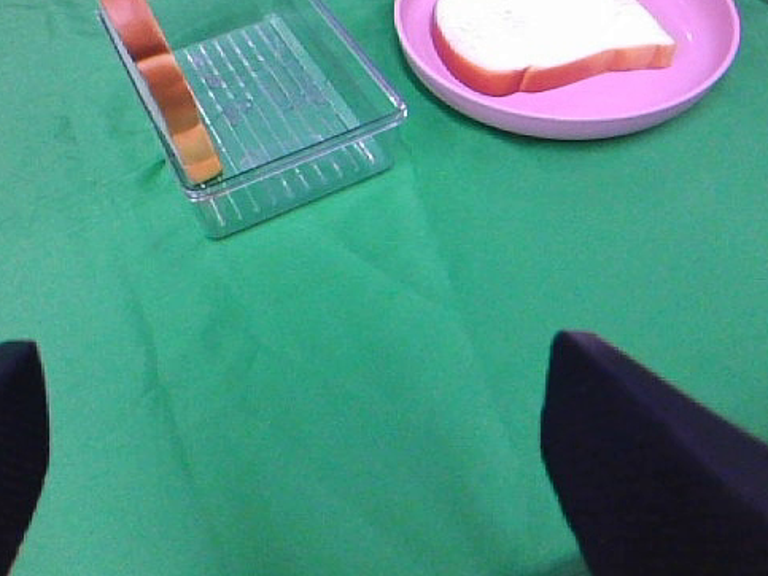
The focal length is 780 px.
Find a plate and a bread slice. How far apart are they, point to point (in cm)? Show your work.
Plate: pixel (611, 104), depth ~ 48.5 cm
Bread slice: pixel (547, 24), depth ~ 50.7 cm
Gap in the image plane ~ 6.2 cm
Depth gap = 50.7 - 48.5 = 2.2 cm
Distance = sqrt(gap in the image plane**2 + depth gap**2) = sqrt(6.2**2 + 2.2**2) = 6.6 cm
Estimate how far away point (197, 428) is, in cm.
37.5
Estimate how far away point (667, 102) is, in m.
0.45
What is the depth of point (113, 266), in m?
0.44
